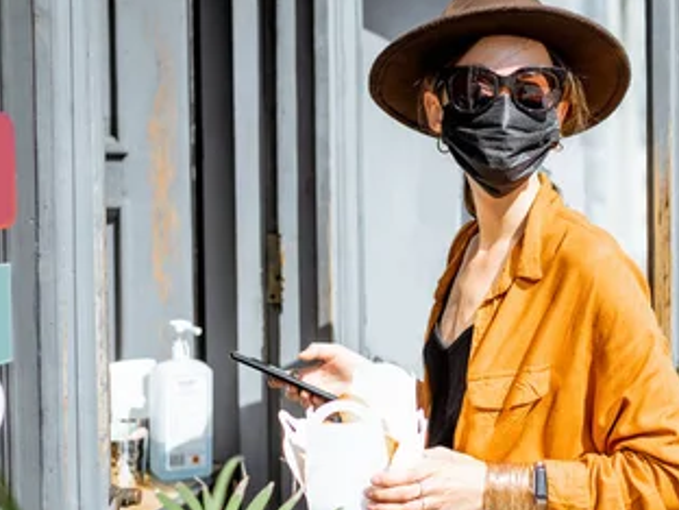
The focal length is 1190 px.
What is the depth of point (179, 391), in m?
2.752
